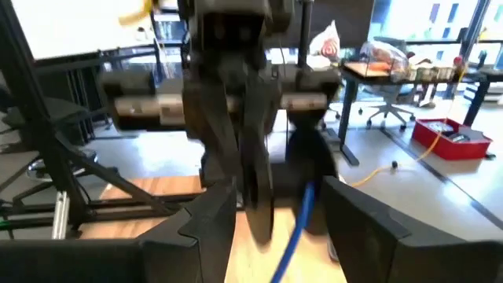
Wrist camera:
the dark round spool at <310, 160> side relative to gripper (left/right) - Right
fingertip advance needed to reach the dark round spool at <310, 160> - 3 centimetres
